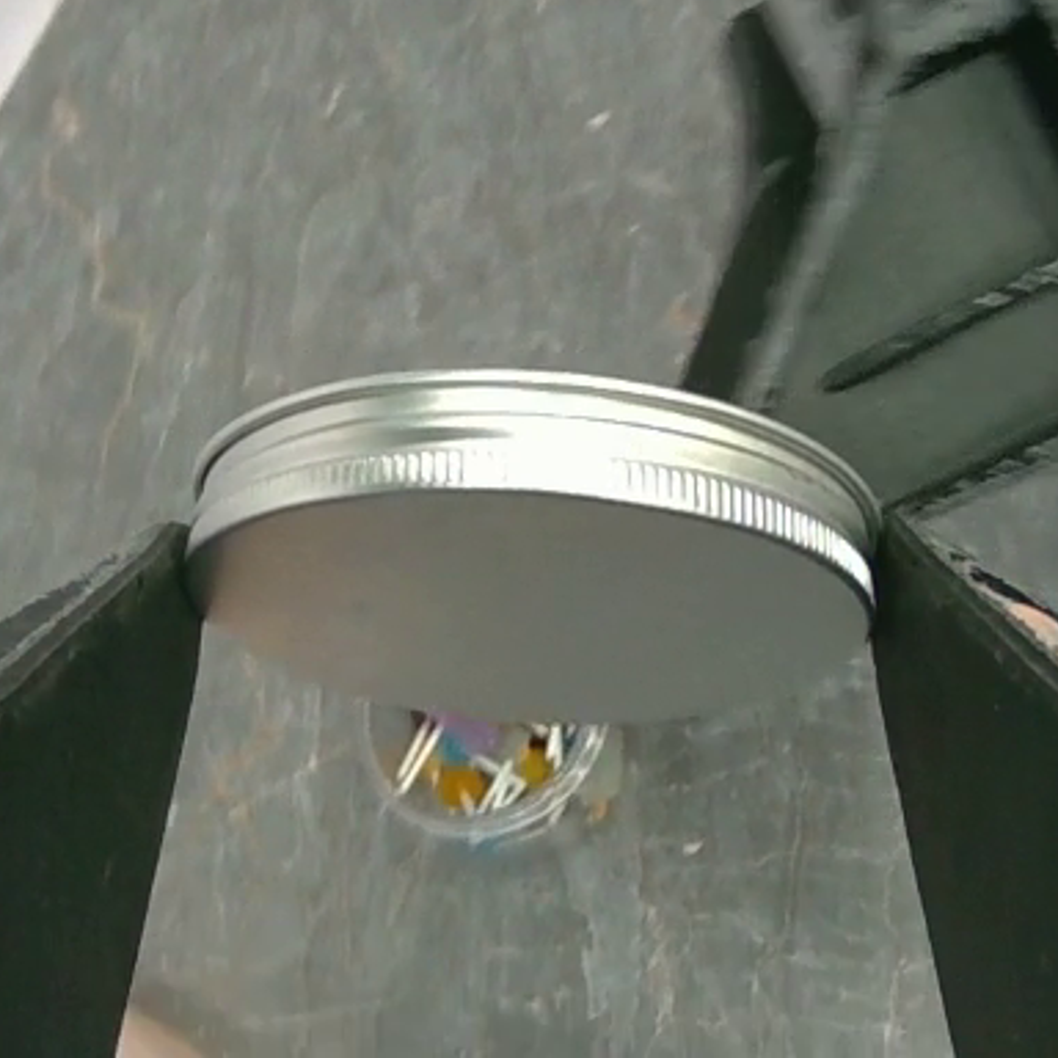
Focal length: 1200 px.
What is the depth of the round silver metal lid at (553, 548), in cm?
12.3
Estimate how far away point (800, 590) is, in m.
0.121
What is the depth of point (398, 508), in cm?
11.0
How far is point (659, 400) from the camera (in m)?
0.112
